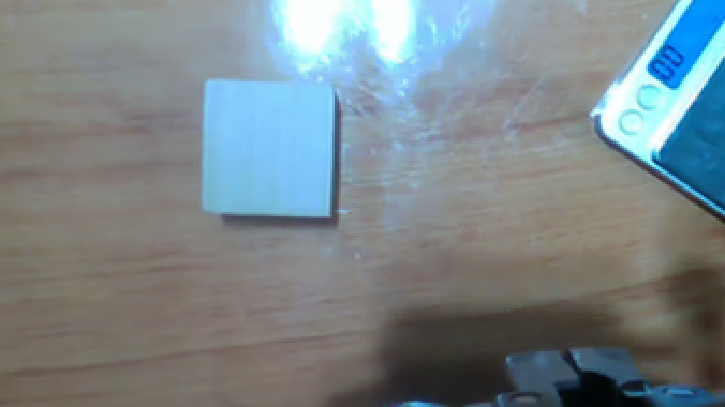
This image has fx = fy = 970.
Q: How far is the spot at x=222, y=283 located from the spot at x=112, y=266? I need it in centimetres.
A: Around 3.5 cm
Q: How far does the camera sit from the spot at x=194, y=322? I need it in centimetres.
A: Around 31.5 cm
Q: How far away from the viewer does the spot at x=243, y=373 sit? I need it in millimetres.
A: Around 316 mm
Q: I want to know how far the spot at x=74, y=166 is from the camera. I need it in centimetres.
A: Around 31.4 cm
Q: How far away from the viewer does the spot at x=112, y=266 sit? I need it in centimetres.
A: Around 31.5 cm
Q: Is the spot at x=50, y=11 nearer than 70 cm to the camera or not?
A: Yep
